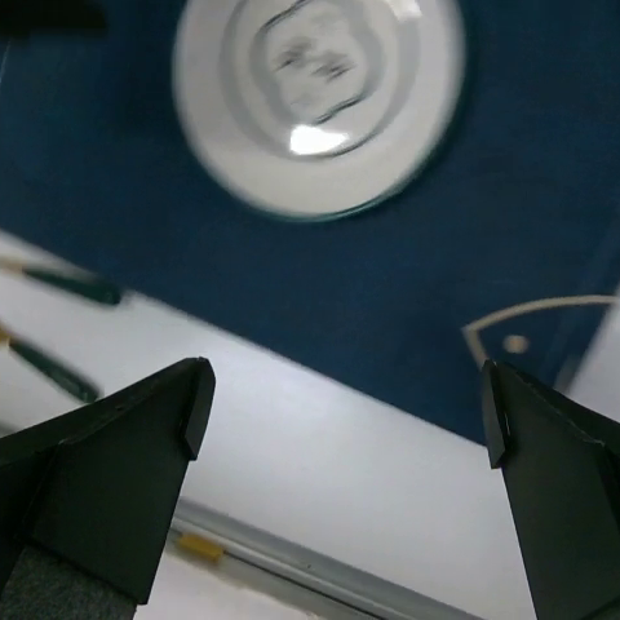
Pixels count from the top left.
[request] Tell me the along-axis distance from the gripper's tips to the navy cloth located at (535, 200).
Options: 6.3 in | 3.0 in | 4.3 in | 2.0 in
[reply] 6.3 in
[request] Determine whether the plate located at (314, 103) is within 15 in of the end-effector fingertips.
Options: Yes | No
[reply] Yes
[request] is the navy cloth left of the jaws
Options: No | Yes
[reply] No
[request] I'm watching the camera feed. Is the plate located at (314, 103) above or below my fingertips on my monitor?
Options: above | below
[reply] above
